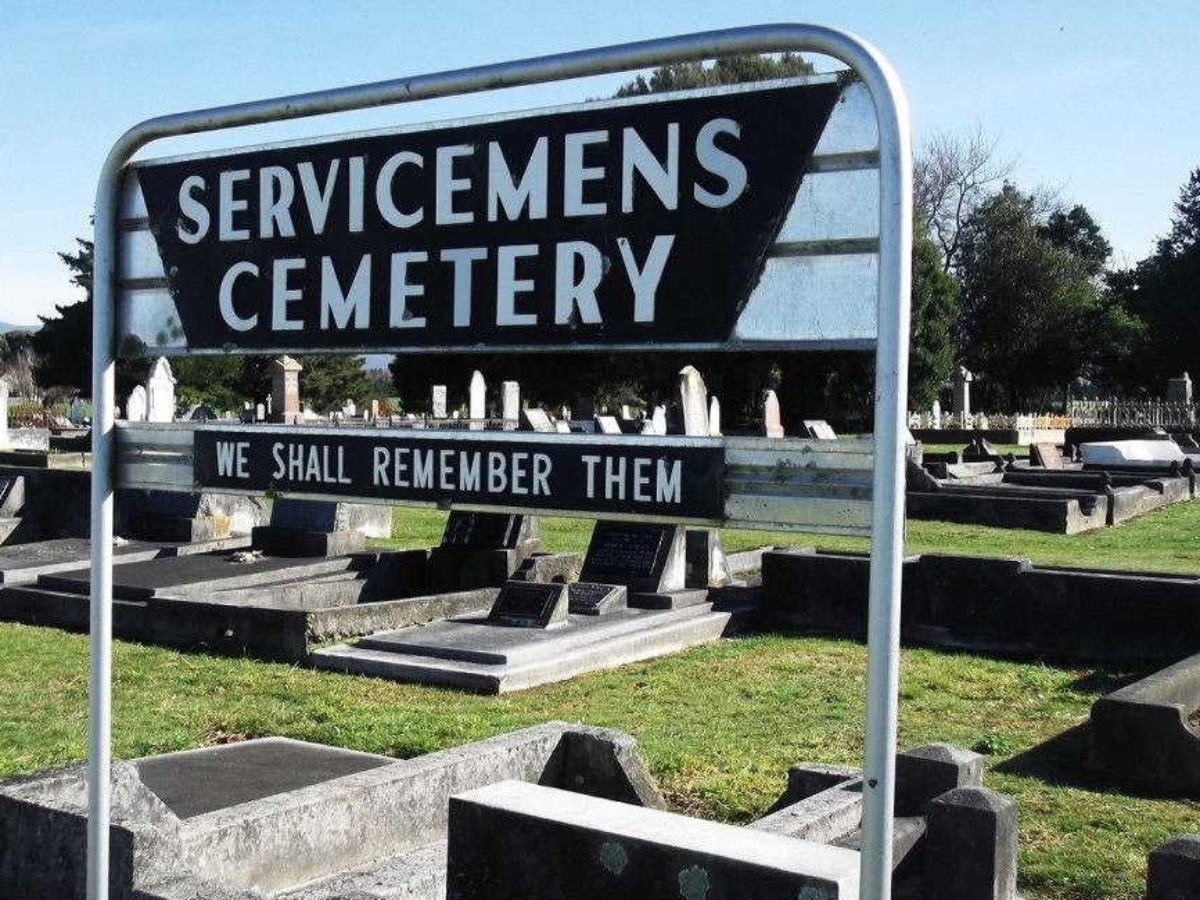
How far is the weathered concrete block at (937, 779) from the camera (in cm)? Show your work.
Edges: (895, 779), (983, 779)
Real span ≈ 35.9 cm
Span in pixels = 983 - 895 = 88 px
Focal length ≈ 1330 px
Depth = focal length · real span / span in pixels = 1330 · 35.9 / 88 = 542.6 cm
